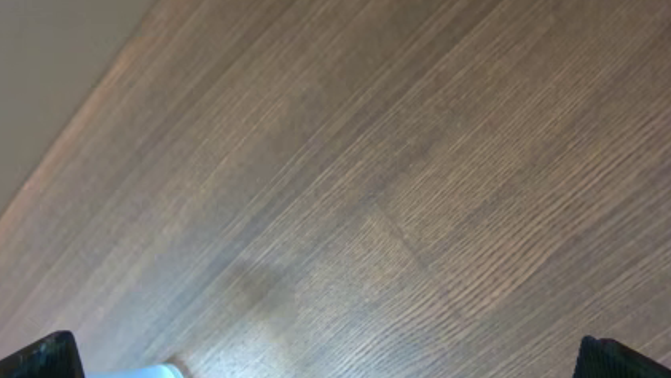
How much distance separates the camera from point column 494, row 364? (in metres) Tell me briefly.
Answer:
Around 0.316 m.
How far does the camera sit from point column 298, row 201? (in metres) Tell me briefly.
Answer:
Depth: 0.387 m.
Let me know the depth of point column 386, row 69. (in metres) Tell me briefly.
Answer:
The depth is 0.365 m.
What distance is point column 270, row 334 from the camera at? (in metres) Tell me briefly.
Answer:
Roughly 0.387 m from the viewpoint.
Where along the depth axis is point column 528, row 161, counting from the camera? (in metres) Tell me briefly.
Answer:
0.318 m, roughly.
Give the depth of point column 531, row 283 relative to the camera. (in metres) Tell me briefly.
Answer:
Looks like 0.311 m.
